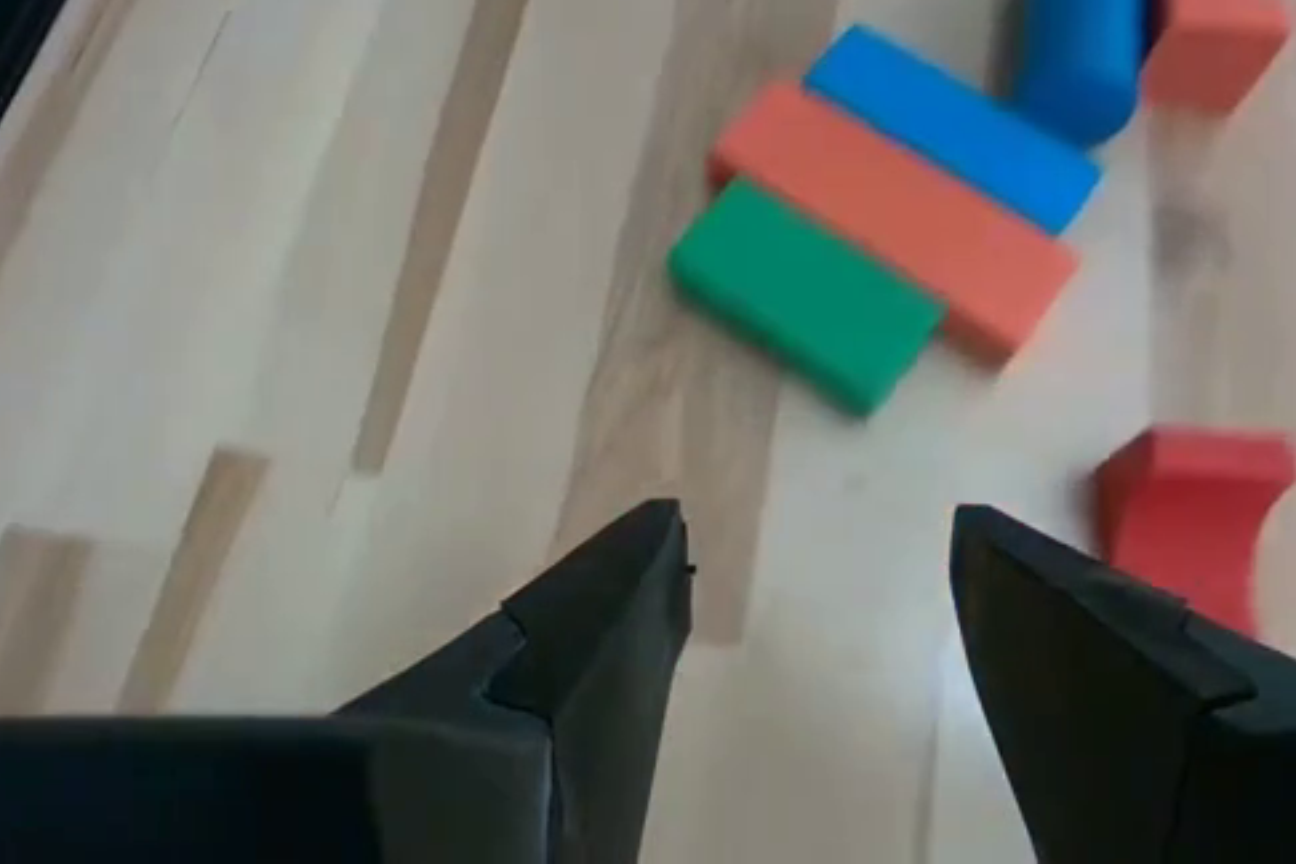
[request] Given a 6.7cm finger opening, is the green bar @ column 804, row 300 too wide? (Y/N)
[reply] N
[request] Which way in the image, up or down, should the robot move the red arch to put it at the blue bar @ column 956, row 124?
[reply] up
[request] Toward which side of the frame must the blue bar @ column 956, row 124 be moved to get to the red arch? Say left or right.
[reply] right
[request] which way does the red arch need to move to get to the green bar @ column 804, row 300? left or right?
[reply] left
